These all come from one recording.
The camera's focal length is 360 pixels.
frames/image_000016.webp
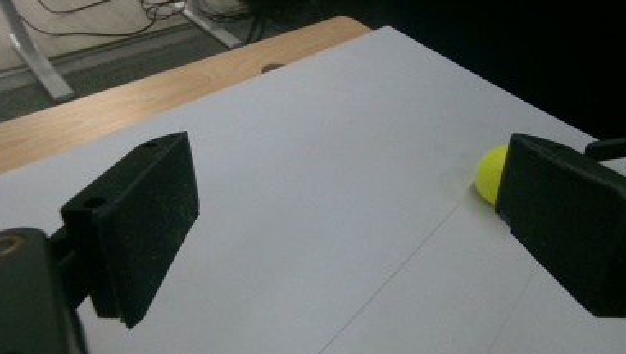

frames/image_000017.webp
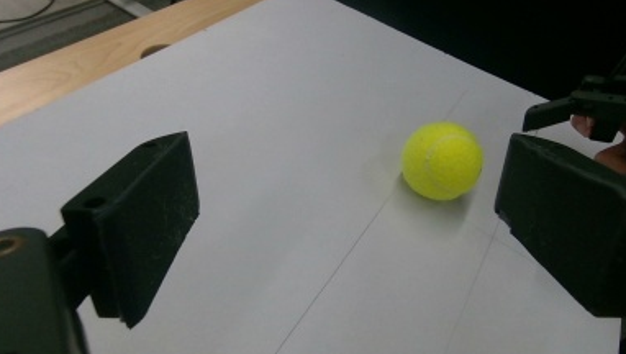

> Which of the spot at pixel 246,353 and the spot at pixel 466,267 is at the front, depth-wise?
spot at pixel 246,353
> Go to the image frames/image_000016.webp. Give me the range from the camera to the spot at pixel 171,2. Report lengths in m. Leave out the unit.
2.04
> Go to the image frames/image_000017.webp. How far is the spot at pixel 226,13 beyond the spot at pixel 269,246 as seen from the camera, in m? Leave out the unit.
0.24
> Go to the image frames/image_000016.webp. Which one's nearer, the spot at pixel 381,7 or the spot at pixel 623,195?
spot at pixel 623,195
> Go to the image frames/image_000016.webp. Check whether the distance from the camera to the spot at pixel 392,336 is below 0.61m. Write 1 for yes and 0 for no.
1
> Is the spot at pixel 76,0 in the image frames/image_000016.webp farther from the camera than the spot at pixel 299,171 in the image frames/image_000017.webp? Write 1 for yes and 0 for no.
1
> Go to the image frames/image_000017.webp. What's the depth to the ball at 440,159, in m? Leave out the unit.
0.28
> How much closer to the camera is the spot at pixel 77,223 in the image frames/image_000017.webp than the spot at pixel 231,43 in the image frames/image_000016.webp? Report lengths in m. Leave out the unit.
1.72
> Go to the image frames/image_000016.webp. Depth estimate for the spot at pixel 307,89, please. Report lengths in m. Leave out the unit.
0.48
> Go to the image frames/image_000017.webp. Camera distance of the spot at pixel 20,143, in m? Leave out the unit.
0.30
